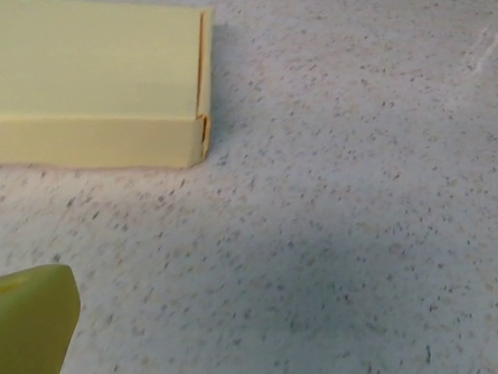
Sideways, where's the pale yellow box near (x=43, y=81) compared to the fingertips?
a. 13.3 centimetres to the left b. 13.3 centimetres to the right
a
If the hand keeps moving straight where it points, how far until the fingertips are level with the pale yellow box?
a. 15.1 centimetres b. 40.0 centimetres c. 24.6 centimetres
a
